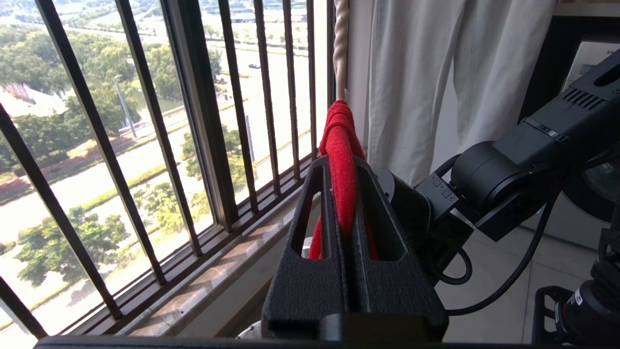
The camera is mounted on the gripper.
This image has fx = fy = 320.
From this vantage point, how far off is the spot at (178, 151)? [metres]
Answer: The depth is 0.907 m.
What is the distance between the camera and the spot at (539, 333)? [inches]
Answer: The spot at (539, 333) sits about 21.1 in away.
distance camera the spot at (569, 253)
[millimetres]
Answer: Looks like 1433 mm.
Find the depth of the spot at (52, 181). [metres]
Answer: 0.634 m, roughly.
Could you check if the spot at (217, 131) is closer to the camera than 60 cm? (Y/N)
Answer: N
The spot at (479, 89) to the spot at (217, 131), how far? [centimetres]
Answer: Close to 70.7 cm.
